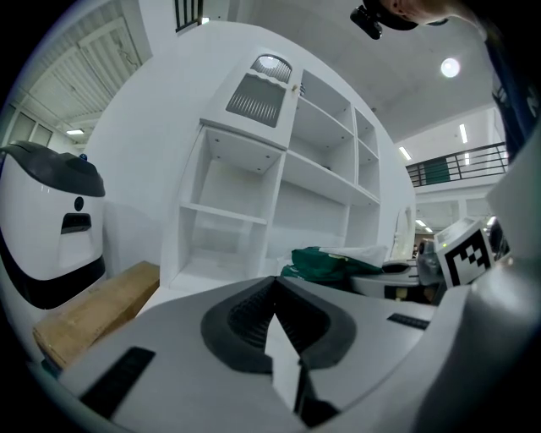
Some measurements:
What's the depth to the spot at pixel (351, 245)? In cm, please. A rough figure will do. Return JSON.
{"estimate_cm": 80}
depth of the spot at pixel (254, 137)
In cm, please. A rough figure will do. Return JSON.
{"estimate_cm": 37}
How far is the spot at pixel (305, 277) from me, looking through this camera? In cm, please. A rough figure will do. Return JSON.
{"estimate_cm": 18}
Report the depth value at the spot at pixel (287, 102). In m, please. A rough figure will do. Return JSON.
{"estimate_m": 0.40}
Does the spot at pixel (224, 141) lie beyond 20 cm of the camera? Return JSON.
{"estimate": true}
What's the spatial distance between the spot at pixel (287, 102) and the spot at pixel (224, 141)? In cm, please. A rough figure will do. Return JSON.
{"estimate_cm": 30}
